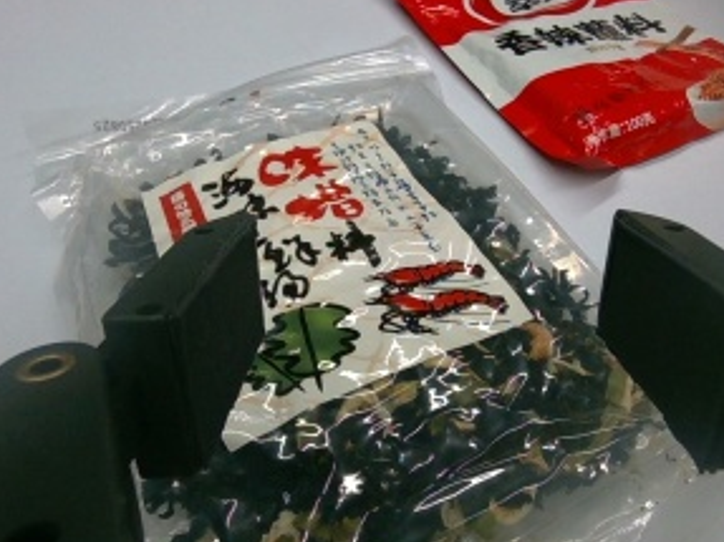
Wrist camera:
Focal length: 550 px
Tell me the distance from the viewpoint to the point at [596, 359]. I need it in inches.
6.5 in
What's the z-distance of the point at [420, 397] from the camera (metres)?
0.150 m
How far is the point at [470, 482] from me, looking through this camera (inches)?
5.5 in
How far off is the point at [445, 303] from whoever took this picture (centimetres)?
17.2 cm
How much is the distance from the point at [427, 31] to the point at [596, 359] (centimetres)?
22.1 cm
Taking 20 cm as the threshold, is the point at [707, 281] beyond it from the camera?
no
